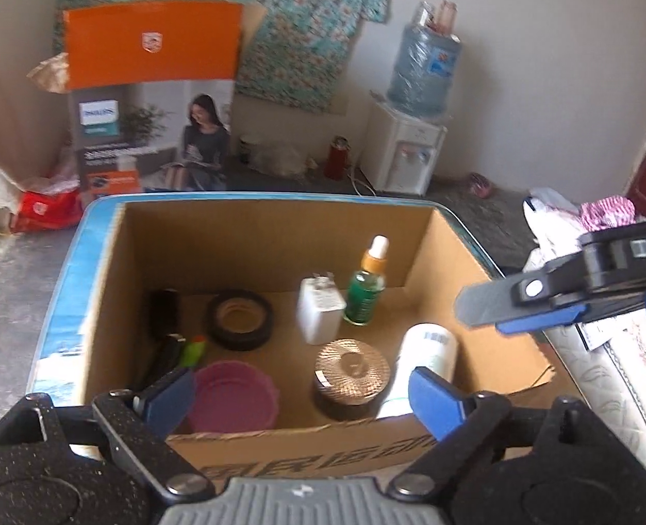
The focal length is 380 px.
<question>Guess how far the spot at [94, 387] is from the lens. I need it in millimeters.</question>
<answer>About 186 mm.</answer>
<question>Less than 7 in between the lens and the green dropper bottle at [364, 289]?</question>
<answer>No.</answer>
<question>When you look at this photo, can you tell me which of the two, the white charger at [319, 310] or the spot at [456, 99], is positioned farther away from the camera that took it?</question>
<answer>The spot at [456, 99].</answer>
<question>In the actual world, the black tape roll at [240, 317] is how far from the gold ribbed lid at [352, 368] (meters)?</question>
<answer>About 0.129 m.</answer>
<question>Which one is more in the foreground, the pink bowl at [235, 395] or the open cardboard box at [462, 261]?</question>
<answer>The pink bowl.</answer>
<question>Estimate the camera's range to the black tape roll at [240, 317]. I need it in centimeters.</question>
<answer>About 37.1 cm.</answer>
